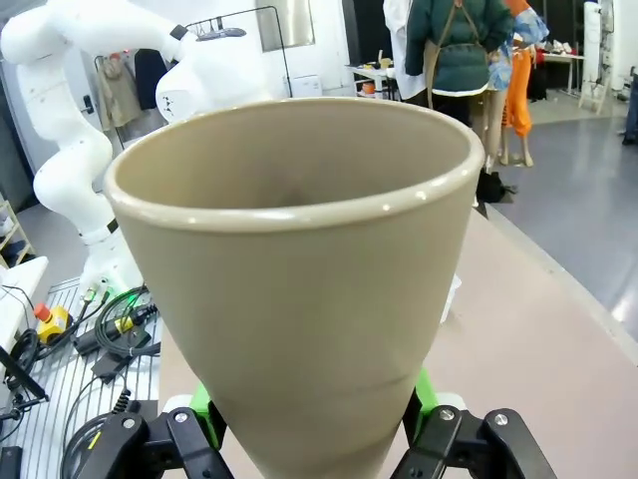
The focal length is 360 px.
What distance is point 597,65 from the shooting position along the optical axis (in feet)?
12.251

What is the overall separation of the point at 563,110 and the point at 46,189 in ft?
16.879

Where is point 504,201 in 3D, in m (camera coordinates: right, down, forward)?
(1.251, -0.360, 2.233)

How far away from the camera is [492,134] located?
2.039 meters

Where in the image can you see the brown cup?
(300, 270)

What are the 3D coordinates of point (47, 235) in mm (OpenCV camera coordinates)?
(-2710, -186, 2834)

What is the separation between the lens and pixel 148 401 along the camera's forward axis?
0.552 metres

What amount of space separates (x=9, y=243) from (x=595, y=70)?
775.0 centimetres

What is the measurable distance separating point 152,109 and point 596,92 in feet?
18.785

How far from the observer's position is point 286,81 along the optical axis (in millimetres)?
3670

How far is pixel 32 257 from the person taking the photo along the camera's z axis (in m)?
2.539

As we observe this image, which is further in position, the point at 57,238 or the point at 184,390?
the point at 57,238

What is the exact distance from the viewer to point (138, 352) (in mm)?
636

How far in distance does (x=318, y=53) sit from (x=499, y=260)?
381.8cm

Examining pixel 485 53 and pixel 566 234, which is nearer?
pixel 485 53

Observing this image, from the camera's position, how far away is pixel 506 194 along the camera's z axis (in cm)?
230.8

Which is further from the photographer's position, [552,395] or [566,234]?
[566,234]

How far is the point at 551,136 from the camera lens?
3081mm
